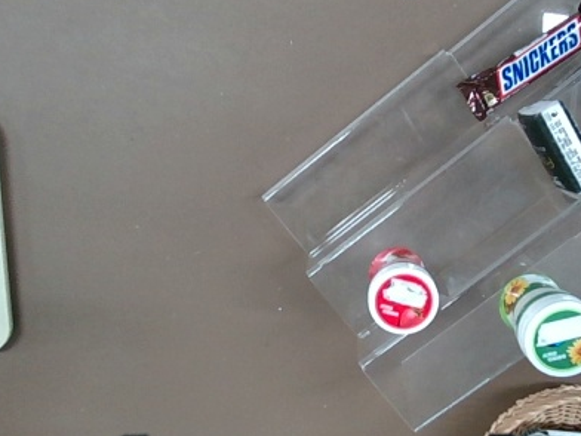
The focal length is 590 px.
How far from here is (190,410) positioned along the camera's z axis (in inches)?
25.85

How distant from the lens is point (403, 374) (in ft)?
1.87

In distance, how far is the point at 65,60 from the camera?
0.60m

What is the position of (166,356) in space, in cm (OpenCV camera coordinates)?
(-13.2, 15.0, 65.0)

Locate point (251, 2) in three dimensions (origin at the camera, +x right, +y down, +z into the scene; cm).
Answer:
(-3.6, -20.5, 57.5)

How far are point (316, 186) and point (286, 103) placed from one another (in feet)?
0.28

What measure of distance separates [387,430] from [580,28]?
0.45 meters

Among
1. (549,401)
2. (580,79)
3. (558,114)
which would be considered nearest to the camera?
(558,114)

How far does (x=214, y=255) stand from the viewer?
0.62 m

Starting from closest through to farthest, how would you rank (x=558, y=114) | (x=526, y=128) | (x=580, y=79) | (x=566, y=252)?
(x=558, y=114) < (x=526, y=128) < (x=566, y=252) < (x=580, y=79)

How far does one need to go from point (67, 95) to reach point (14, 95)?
0.167ft

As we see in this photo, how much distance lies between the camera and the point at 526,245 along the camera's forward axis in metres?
0.53

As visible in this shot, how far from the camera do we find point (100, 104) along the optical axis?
1.998ft

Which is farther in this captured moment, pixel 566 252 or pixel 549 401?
pixel 549 401

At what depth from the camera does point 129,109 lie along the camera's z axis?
1.989ft

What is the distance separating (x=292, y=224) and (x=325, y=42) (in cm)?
18.2

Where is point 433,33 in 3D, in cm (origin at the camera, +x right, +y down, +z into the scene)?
(13.8, -17.8, 56.1)

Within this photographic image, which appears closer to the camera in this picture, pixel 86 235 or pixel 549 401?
pixel 549 401

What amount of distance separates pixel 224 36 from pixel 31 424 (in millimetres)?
469

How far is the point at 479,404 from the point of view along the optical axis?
2.045 ft

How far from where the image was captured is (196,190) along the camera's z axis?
2.014 ft

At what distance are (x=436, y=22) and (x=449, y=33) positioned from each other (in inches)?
0.64
